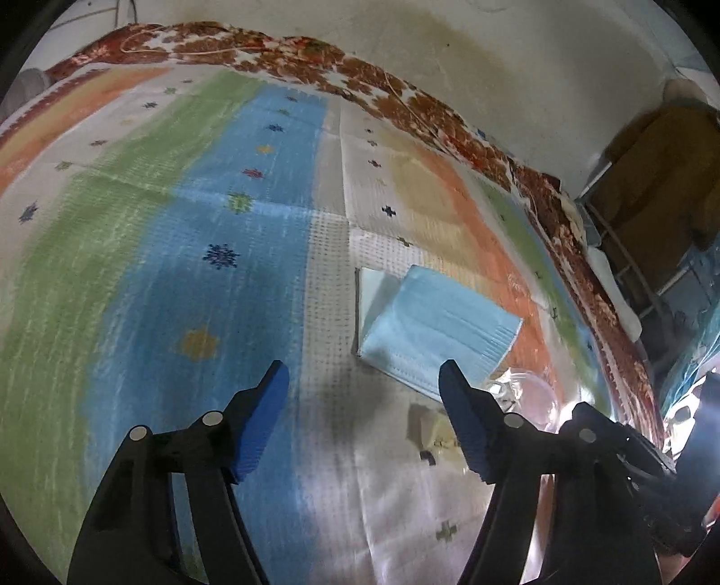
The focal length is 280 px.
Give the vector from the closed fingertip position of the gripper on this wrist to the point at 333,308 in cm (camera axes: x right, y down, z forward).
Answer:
(-2.0, -2.8, 5.0)

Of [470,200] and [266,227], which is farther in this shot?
[470,200]

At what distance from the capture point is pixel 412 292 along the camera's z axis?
0.168m

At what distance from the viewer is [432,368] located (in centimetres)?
16.1

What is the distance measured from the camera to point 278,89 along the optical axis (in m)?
0.384

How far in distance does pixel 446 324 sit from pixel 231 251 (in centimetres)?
14.4

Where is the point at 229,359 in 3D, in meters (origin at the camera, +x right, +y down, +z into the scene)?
(-0.071, 0.033, 0.131)

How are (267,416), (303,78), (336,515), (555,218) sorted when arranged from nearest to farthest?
(267,416), (336,515), (303,78), (555,218)

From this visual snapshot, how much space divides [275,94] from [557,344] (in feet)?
1.988

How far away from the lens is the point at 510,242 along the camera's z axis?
1.530 ft

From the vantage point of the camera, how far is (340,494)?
0.381 ft

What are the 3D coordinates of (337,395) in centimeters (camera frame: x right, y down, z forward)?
(-1.5, 5.6, 15.0)

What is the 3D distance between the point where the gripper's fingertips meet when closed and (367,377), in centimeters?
3.8

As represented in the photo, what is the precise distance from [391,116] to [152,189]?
0.611m

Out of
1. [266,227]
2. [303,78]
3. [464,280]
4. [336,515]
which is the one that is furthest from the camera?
[303,78]

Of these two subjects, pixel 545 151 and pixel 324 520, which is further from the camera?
pixel 545 151

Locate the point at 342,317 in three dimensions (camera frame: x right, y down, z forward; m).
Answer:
(-0.014, 0.013, 0.181)

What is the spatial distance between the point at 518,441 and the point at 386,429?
0.327 ft

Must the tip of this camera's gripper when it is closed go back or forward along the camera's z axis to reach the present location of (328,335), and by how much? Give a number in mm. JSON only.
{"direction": "forward", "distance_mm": 38}

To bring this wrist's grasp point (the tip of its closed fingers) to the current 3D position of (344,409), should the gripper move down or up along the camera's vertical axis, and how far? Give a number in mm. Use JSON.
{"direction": "down", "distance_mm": 29}

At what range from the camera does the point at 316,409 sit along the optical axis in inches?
5.48

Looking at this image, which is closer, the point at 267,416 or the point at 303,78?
the point at 267,416

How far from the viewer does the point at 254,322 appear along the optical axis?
150mm

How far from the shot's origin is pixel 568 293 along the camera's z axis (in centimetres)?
52.0

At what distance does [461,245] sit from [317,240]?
0.189m

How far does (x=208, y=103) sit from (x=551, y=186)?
1.203m

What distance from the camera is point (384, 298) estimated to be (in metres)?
0.204
